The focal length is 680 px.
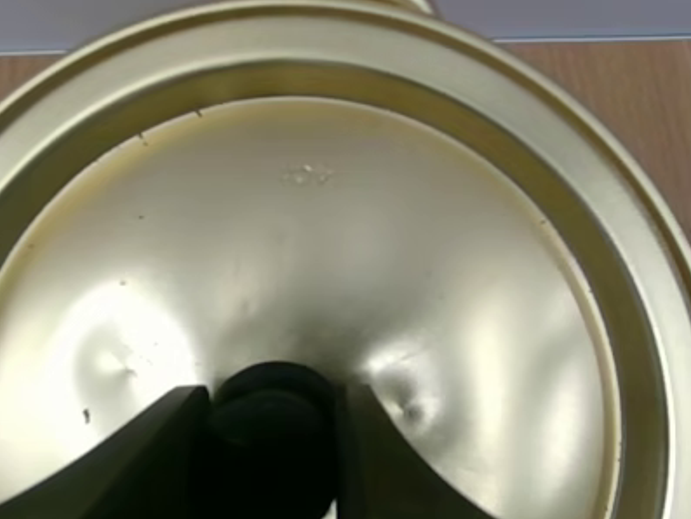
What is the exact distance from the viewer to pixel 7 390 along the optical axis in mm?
138

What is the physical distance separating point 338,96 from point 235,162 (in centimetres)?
2.5

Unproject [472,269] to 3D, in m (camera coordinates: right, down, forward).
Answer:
(0.026, 0.002, 0.140)

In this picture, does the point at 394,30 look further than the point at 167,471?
Yes

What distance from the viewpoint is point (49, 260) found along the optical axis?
0.141m

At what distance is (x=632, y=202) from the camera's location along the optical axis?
0.130m

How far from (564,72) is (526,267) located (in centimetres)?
11.6

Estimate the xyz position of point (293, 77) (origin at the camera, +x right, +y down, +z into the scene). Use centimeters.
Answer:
(-1.0, -3.6, 13.5)

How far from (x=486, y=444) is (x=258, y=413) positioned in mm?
50

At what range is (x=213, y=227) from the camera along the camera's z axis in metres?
0.141

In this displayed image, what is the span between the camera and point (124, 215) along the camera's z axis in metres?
0.142

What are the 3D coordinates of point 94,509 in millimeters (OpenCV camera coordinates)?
(-30, 29, 80)

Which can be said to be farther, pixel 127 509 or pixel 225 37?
pixel 225 37

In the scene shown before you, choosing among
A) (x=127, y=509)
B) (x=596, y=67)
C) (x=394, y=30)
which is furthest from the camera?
(x=596, y=67)

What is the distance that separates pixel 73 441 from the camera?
0.136 m

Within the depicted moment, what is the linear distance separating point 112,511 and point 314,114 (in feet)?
0.283

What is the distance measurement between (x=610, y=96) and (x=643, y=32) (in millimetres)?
26

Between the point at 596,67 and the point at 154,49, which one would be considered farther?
the point at 596,67

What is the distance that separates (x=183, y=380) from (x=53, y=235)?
0.041 m

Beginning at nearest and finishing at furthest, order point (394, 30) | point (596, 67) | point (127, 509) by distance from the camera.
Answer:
point (127, 509) → point (394, 30) → point (596, 67)

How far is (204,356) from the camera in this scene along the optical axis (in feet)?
0.457

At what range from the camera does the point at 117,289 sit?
5.56 inches

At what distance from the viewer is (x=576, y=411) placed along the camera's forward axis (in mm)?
138
